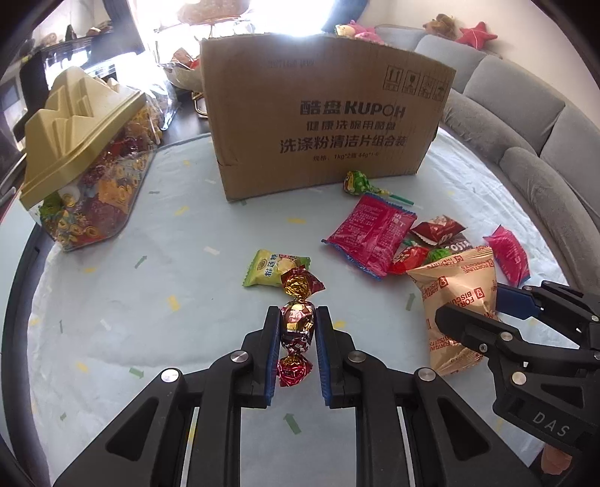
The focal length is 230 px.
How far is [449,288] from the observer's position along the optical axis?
0.364 ft

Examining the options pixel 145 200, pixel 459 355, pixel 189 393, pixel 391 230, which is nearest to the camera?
pixel 189 393

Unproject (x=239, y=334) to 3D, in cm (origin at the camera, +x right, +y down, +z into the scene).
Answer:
(-3.8, 5.2, 14.1)

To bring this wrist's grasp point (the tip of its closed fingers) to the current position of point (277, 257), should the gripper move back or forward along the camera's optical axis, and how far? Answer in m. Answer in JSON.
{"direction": "forward", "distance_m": 0.029}

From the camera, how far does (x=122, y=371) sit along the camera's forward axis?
11.5cm

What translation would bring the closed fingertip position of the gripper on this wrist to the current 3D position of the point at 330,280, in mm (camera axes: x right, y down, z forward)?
(25, -16, 36)

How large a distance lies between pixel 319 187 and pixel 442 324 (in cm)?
17.1

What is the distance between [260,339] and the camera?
3.68 inches

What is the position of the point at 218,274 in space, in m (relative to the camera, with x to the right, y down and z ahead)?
(-0.059, 0.014, 0.166)

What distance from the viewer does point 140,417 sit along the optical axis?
0.045m

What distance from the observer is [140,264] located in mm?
167

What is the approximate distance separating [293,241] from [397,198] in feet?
0.392

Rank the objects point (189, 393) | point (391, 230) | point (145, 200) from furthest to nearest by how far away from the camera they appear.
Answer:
point (145, 200) → point (391, 230) → point (189, 393)

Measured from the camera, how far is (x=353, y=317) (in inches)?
5.92

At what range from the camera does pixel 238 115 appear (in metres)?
0.139

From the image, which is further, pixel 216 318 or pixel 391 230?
pixel 391 230

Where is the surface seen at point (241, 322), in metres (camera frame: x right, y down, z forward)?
(-0.037, 0.045, 0.146)

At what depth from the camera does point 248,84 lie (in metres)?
0.121

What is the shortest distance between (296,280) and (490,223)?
266 mm

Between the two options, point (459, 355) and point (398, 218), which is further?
point (398, 218)

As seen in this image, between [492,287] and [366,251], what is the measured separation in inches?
3.70

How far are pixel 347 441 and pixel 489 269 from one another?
0.137 m

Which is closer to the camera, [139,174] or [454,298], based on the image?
[454,298]

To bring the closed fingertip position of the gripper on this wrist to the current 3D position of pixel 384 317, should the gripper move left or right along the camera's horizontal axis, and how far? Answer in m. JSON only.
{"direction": "right", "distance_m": 0.062}

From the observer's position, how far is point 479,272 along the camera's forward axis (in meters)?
0.109

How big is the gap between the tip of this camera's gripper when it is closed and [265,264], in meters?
0.045

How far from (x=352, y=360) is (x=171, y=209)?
0.698 ft
